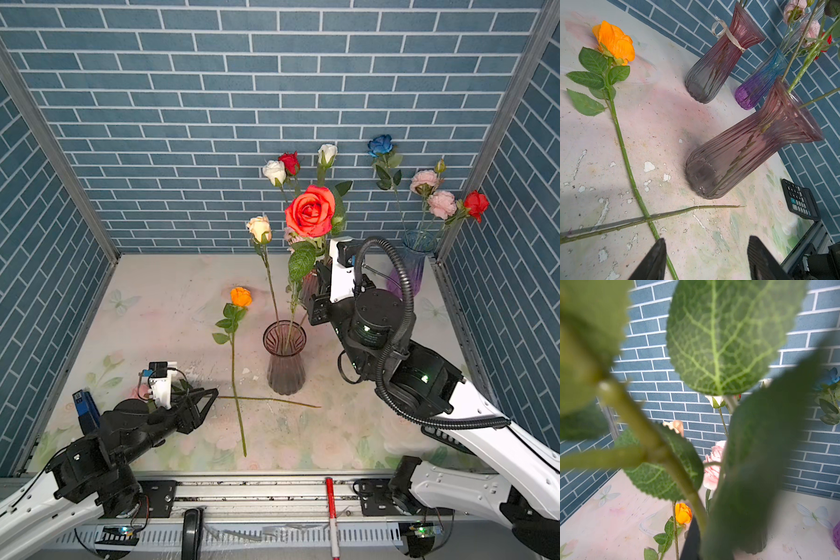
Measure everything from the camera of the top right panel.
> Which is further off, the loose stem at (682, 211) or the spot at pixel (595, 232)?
The loose stem at (682, 211).
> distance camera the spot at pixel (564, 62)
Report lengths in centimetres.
Approx. 28.3 centimetres.
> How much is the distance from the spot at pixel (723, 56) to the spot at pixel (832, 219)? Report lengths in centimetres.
Approx. 71.8 centimetres.
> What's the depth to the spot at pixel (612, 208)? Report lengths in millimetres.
Approx. 208 millimetres.
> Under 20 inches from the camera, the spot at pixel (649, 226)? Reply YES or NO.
YES.
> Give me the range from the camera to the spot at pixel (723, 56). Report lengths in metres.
Approx. 0.410 metres.
